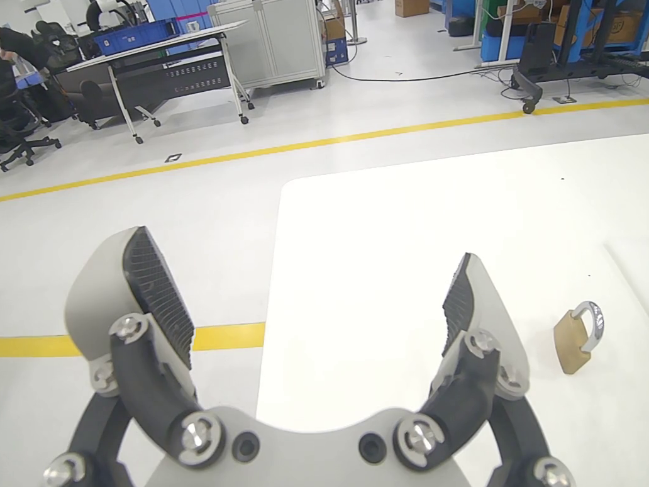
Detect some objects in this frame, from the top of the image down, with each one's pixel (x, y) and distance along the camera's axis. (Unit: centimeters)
blue plastic bin: [122, 39], 228.6 cm
blue plastic bin: [490, 47], 271.6 cm
blue plastic bin: [336, 52], 353.8 cm
white folding table: [117, 64], 253.6 cm
brass padlock: [573, 346], 23.4 cm

